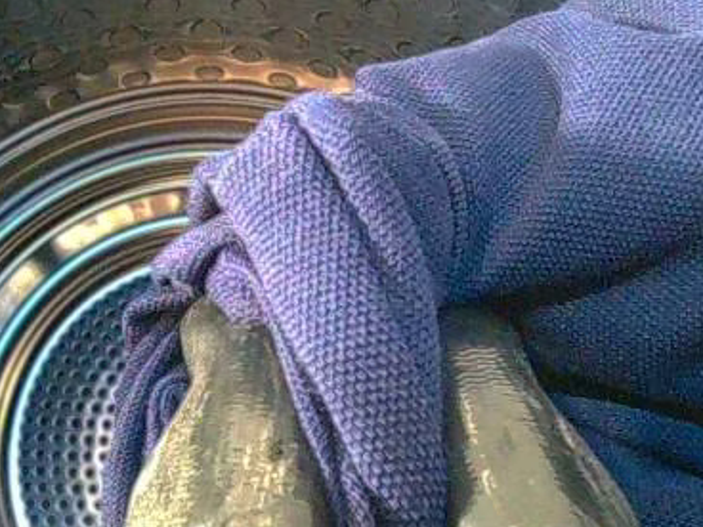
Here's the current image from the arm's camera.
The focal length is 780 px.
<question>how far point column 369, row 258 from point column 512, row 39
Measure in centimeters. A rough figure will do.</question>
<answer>5 cm</answer>
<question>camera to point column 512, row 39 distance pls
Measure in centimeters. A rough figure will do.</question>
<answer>10 cm</answer>
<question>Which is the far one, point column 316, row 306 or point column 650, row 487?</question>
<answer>point column 650, row 487</answer>
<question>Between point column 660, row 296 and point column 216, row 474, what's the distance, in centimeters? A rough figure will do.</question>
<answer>5 cm</answer>
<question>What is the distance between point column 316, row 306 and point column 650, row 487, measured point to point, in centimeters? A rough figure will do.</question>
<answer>5 cm</answer>
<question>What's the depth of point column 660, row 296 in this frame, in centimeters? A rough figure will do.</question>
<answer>8 cm</answer>
